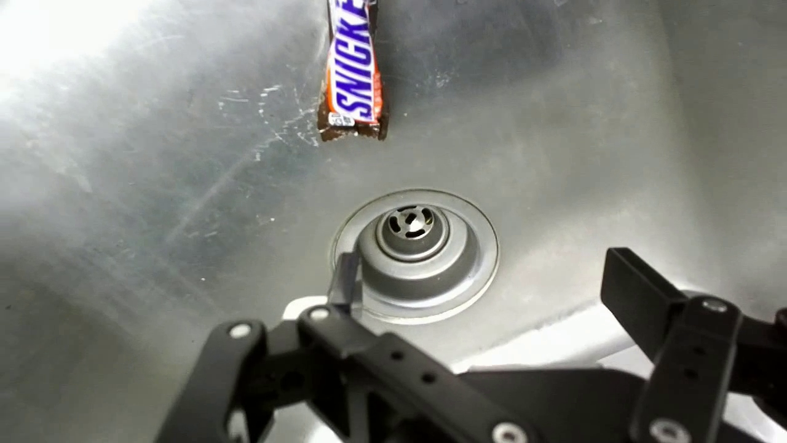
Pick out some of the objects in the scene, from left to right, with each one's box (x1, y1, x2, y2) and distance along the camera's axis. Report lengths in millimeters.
snickers candy bar: [317, 0, 389, 142]; 212 mm
metal sink drain: [333, 190, 499, 324]; 346 mm

